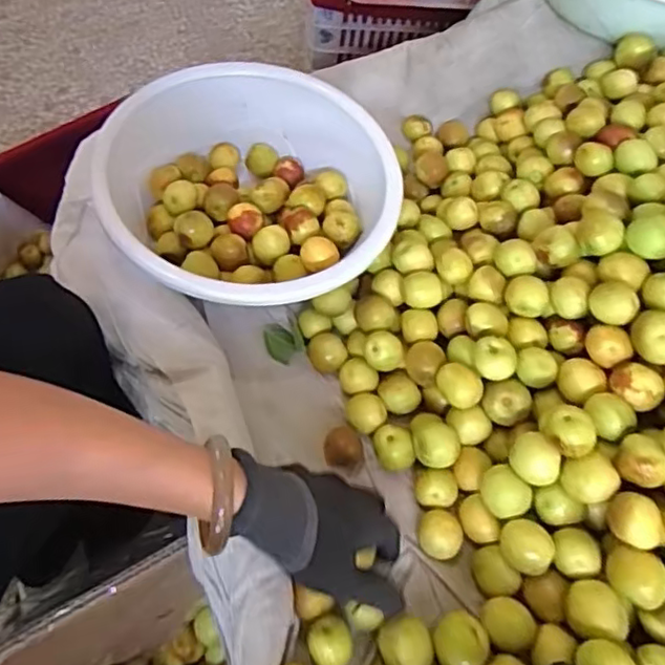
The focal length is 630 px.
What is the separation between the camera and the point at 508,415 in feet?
1.784

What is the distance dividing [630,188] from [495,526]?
1.002ft

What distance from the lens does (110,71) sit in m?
1.324

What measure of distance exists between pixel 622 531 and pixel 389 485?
15.9cm

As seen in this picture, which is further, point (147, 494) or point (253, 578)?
point (253, 578)

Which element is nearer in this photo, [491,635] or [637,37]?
[491,635]

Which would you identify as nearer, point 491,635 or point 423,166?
point 491,635

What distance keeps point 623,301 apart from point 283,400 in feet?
0.925

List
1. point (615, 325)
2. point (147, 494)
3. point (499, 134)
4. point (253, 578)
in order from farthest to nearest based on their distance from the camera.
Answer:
point (499, 134)
point (615, 325)
point (253, 578)
point (147, 494)

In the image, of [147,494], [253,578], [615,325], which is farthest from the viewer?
[615,325]

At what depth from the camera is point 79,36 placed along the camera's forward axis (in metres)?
1.358

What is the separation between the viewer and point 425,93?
2.432ft

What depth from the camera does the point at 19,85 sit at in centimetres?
124.8

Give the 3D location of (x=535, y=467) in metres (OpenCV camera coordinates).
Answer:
(0.137, 0.085, 0.501)

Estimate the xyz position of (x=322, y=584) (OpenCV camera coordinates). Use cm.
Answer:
(-1.1, 14.6, 43.7)

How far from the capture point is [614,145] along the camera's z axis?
618 mm

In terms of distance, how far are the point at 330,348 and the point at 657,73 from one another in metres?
0.472

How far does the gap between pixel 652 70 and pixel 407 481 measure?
513mm

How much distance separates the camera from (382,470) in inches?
21.95

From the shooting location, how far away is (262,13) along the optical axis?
149.5 centimetres

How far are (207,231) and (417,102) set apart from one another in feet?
1.068

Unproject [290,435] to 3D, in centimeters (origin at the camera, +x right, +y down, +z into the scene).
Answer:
(-4.0, 8.1, 57.4)

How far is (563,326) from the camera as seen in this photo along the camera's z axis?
55.4 centimetres
